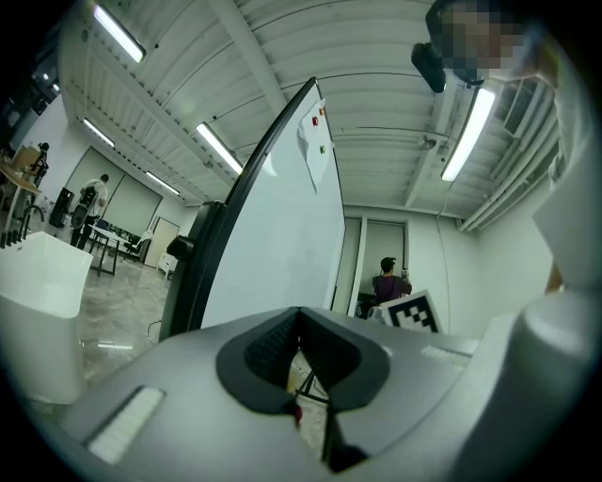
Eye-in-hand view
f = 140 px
Question: Give the depth of the spot at (290, 161) relative to the camera.
Answer: 0.26 metres.

Question: Estimate how far from the lens the spot at (412, 195) is.
Answer: 1.69 metres.

Question: Would you say the spot at (407, 216) lies more than 0.9 metres from where the camera is? Yes or no?
Answer: Yes.

Question: Depth check: is the spot at (240, 149) in front of the spot at (208, 199) from the camera's point of view? Yes or no?
Answer: Yes.

Question: Can you estimate how far the spot at (181, 320) is from the spot at (412, 195)?
Answer: 2.47 metres.

